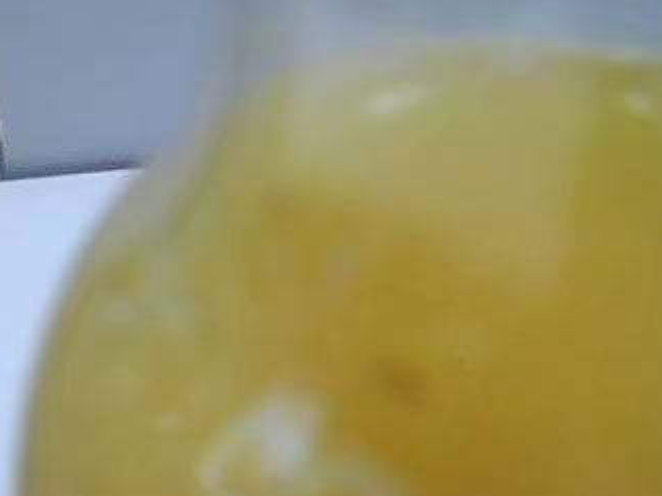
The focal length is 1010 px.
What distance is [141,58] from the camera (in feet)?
1.10

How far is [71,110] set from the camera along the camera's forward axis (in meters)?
0.34

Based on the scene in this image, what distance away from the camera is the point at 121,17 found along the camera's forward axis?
1.070ft

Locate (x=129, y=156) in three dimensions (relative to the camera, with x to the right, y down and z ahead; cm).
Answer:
(-6.9, -3.1, 35.3)

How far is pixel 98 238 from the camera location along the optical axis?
0.31m

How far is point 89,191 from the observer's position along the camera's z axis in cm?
32.9

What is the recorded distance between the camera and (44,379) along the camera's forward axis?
261 millimetres

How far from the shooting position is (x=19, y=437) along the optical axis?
24.1 cm

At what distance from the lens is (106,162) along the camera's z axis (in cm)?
35.2

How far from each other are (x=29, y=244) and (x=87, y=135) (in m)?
0.06

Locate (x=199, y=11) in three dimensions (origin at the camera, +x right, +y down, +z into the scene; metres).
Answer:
(-0.042, -0.076, 0.337)

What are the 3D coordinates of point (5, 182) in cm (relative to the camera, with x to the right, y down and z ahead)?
(-10.5, -2.1, 33.5)

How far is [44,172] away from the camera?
0.35m
